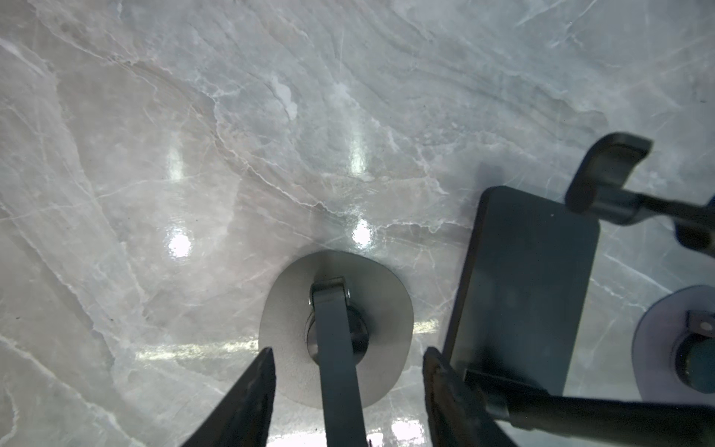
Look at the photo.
Looking through the camera, the surface at (460, 256) is about 14.7 centimetres away.
The scene depth at the dark phone stand seen at (329, 310) is 12.0 centimetres.
Going straight from the surface at (460, 256) to the dark phone stand seen at (329, 310) covers 8.2 centimetres.
From where the picture was taken, the surface at (223, 121) is about 13.8 centimetres away.
Seen from the camera, the surface at (436, 336) lies at a depth of 14.6 centimetres.
The range from the camera to the surface at (548, 263) is 14.2 centimetres.
